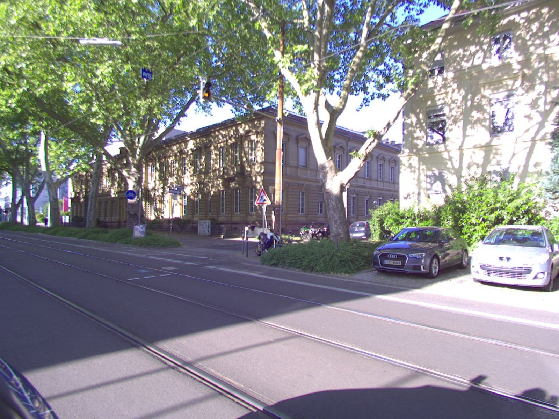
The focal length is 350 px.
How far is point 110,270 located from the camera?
35.3ft

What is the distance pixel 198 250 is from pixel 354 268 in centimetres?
1119

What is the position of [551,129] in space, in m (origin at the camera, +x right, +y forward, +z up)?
(13.42, 16.64, 3.87)

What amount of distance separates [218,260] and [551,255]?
10.7m

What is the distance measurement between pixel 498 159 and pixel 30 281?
67.0 feet

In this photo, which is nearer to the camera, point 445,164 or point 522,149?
point 522,149

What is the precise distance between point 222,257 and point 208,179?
22.7 m

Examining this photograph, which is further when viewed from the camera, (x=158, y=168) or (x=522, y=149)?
(x=158, y=168)

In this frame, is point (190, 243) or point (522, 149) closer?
point (522, 149)

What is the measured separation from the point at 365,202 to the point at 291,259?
30.6 m

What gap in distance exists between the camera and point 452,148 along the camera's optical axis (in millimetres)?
19549

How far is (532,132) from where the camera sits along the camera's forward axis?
56.3 ft

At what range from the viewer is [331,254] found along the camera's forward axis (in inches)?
428

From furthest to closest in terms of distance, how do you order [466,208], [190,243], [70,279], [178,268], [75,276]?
[190,243], [466,208], [178,268], [75,276], [70,279]

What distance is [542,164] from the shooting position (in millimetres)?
16749

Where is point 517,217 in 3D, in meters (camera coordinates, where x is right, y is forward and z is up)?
(9.94, 14.16, -0.32)

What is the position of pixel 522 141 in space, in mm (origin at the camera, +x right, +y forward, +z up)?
(12420, 17315, 3385)

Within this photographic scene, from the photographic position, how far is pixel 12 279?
9032mm

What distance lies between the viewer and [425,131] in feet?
68.9

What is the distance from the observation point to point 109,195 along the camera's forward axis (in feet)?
180

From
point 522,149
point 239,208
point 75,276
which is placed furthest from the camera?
point 239,208

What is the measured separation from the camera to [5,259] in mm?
13686

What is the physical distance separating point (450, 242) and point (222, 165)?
90.2 feet
